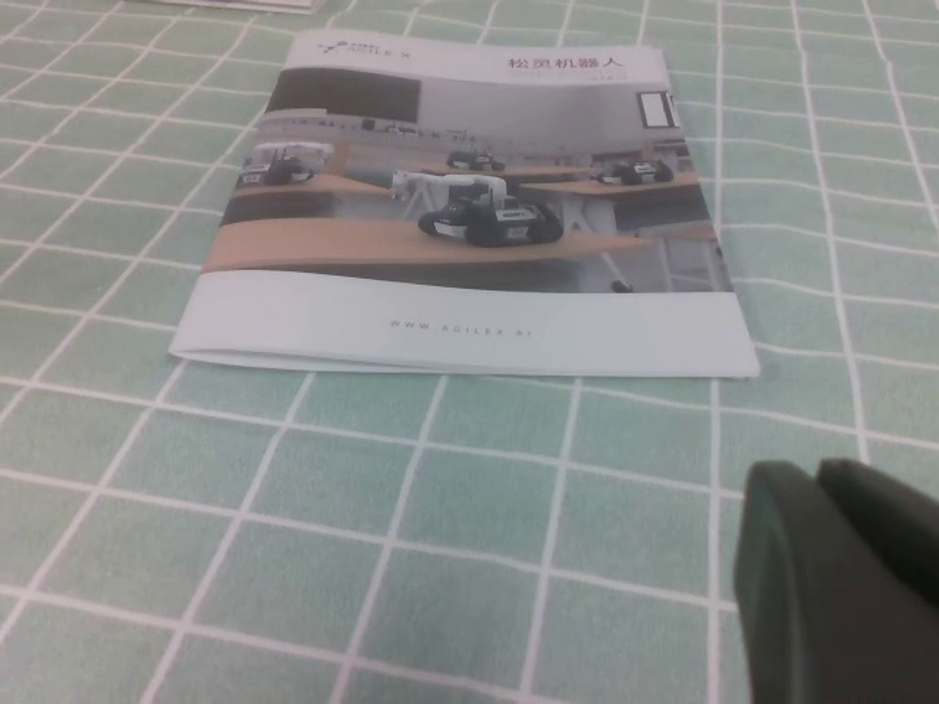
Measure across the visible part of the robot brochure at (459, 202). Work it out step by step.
Real span ≈ 20.9 cm
Endpoints: (231, 198), (707, 208)
Apparent span = √((707 − 231)² + (208 − 198)²) = 476 px
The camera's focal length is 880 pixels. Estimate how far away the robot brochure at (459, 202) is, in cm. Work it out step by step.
Depth = focal length × real span / apparent span = 880 × 20.9 / 476 = 38.6 cm
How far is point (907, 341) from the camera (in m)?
0.331
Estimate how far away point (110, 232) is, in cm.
38.8
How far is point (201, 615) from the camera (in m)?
0.249
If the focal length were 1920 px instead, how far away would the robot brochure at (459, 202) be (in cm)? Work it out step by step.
Depth = focal length × real span / apparent span = 1920 × 20.9 / 476 = 84.3 cm
